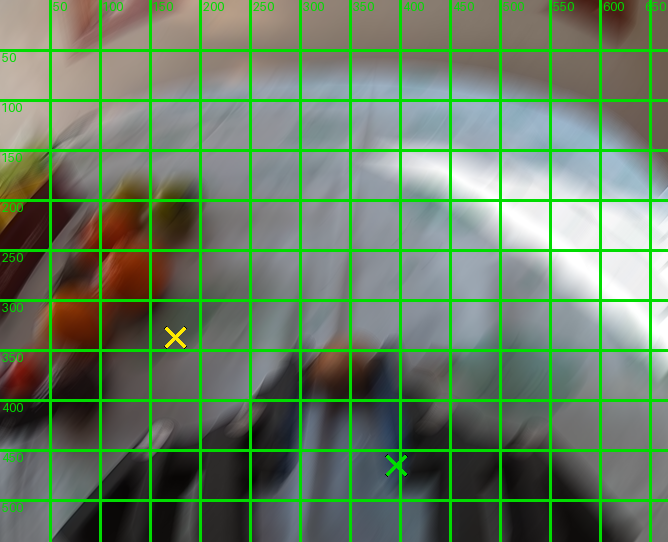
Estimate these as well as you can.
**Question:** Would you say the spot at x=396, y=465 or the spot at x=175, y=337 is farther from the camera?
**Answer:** The spot at x=175, y=337.

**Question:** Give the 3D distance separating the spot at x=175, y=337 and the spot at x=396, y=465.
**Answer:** 4.8 inches.

